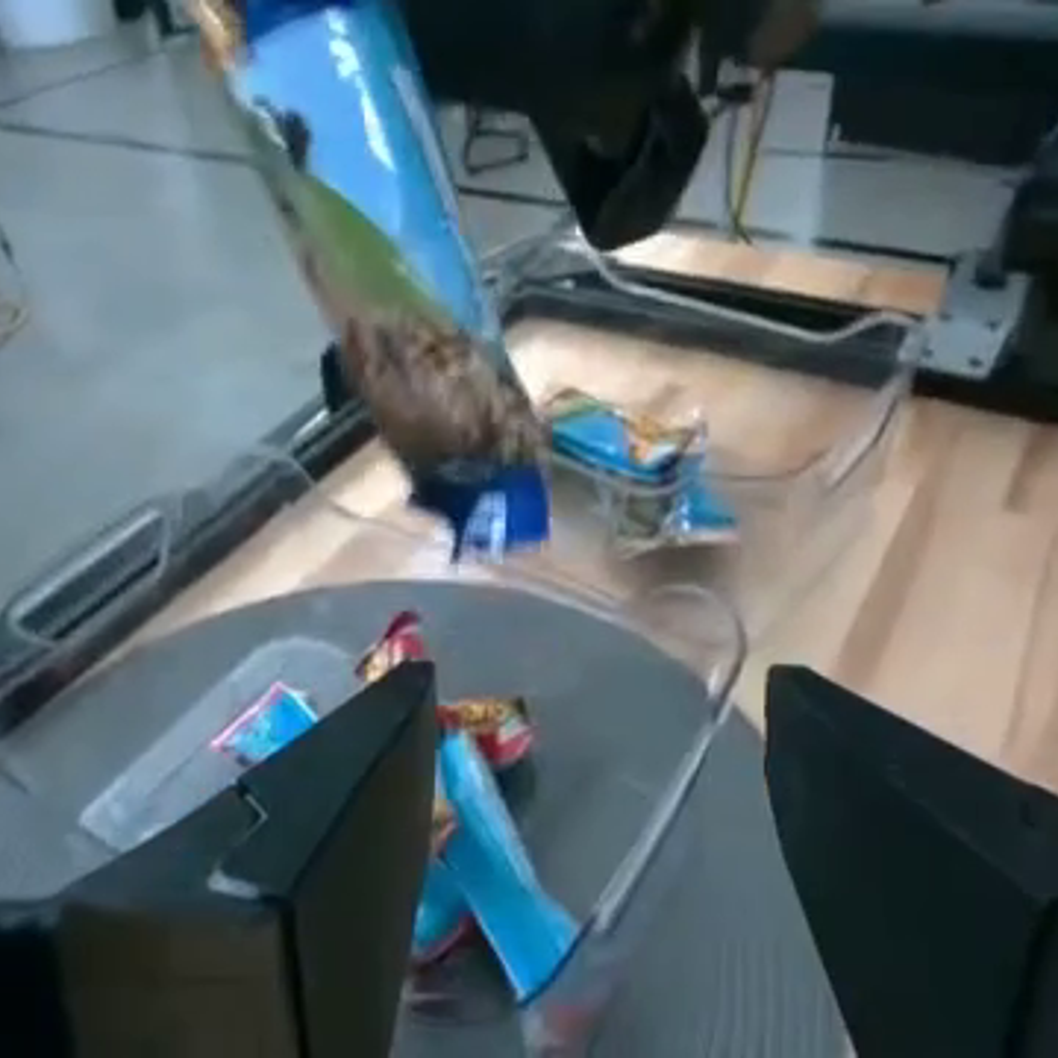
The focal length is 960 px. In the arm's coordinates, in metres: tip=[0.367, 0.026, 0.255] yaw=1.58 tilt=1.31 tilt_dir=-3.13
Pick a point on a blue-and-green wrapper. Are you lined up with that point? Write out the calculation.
Blue-and-green wrapper: at (312, 57)
Spot straight below the gripper: below the image
Gap right in the image ≈ -0.044 m
Gap up in the image ≈ 0.096 m
Image right, in the arm's axes = (cos(yaw), sin(yaw)) = (cos(1.58), sin(1.58)) = (-0.009, 1.000)
Image up, in the arm's axes = (-sin(yaw), cos(yaw)) = (-1.000, -0.009)
Move = gap right × image right + gap up × image up = -0.044 × (-0.009, 1.000) + 0.096 × (-1.000, -0.009) = (-0.096, -0.045) m
Goal = tip + move = (0.367, 0.026) + (-0.096, -0.045) = (0.271, -0.019) m
Length of the move = √((-0.096)² + (-0.045)²) = 0.106 m
Lined up (within 0.02 m)? 0.106 ≥ 0.02, so no
